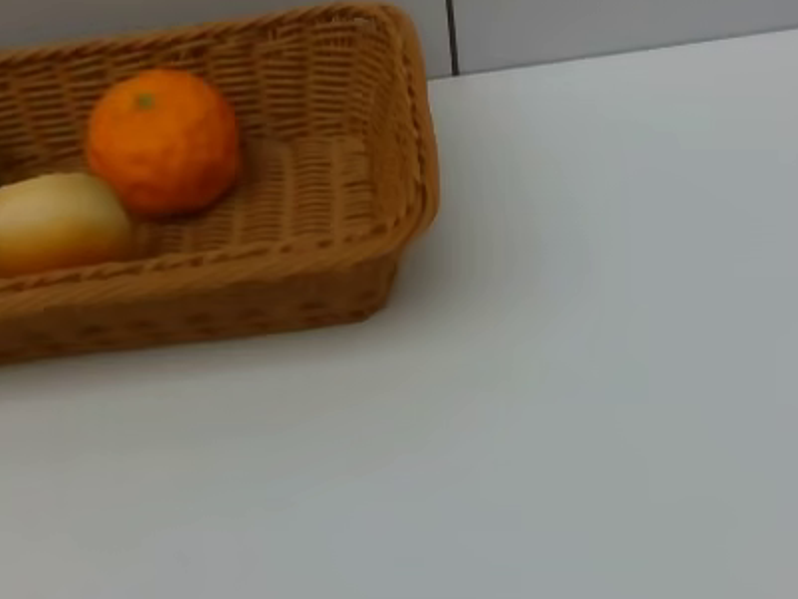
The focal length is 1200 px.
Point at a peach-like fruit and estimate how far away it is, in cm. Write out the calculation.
Pixel: (50, 219)
Opposite edges: (44, 177), (58, 267)
Apparent span = √((58 - 44)² + (267 - 177)²) = 91 px
Actual span ≈ 3.9 cm
Depth = focal length × actual span / apparent span = 1200 × 3.9 / 91 = 51.4 cm
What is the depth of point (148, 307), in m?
0.514
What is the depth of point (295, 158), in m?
0.627
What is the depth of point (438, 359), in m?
0.527
